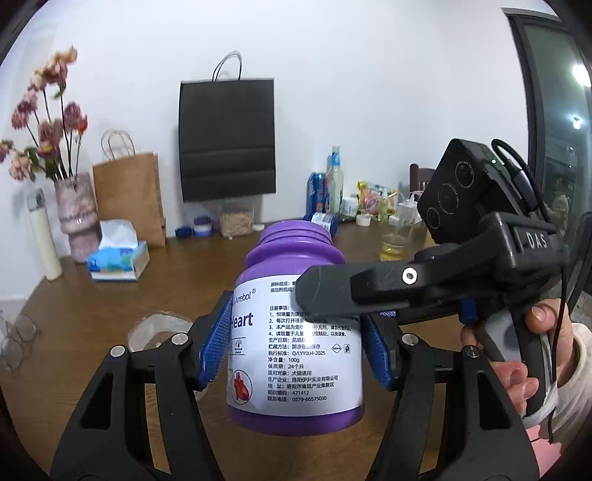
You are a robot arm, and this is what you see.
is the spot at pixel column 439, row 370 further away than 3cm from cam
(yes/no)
yes
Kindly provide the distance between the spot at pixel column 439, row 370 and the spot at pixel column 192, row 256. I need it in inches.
Somewhere around 21.5in.
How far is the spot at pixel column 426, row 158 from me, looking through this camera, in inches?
The spot at pixel column 426, row 158 sits about 42.5in away.
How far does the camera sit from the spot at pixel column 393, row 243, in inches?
The depth is 19.4in.
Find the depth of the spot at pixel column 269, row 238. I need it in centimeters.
The depth is 11.6cm.
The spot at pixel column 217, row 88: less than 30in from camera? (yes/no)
yes
